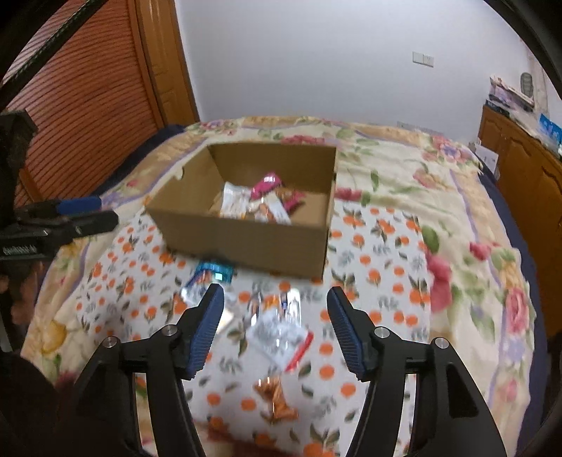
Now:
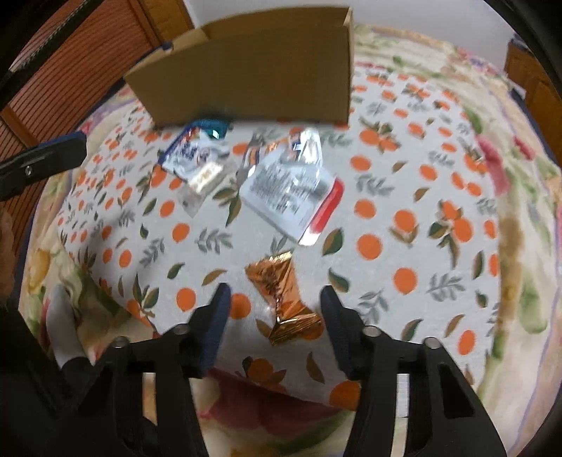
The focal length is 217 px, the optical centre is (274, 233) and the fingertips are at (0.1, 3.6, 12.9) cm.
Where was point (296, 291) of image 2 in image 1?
[283, 397]
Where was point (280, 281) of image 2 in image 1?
[274, 392]
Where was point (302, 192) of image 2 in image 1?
[287, 342]
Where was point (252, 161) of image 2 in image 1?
[253, 312]
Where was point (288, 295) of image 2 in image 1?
[278, 400]
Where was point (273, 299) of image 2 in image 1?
[270, 401]
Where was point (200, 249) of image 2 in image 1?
[221, 369]
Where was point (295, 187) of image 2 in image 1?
[282, 339]
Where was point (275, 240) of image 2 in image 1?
[270, 368]
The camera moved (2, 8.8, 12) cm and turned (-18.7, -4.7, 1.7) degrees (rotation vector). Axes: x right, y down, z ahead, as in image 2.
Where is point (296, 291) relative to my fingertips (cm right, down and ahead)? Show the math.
Match in image 1: (283, 397)
Lens distortion: too large to triangulate
Estimated depth ≈ 15.2 cm
Right of the camera = (x − centre x) × depth / focal length = (296 − 274) × 15.2 / 217 = 1.5 cm
Down from the camera = (y − centre y) × depth / focal length = (291 − 233) × 15.2 / 217 = 4.1 cm
Offset = (right, down, depth) − fingertips = (1.5, 4.1, 15.2) − (0.1, 3.6, 12.9) = (1.4, 0.5, 2.3) cm
Between the fingers? no
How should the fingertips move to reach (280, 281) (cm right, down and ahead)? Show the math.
Match in image 1: (274, 392)
Lens distortion: too large to triangulate
Estimated depth ≈ 15.1 cm
Right of the camera = (x − centre x) × depth / focal length = (280 − 274) × 15.1 / 217 = 0.4 cm
Down from the camera = (y − centre y) × depth / focal length = (281 − 233) × 15.1 / 217 = 3.3 cm
Offset = (right, down, depth) − fingertips = (0.4, 3.3, 15.1) − (0.1, 3.6, 12.9) = (0.3, -0.3, 2.2) cm
Between the fingers? no
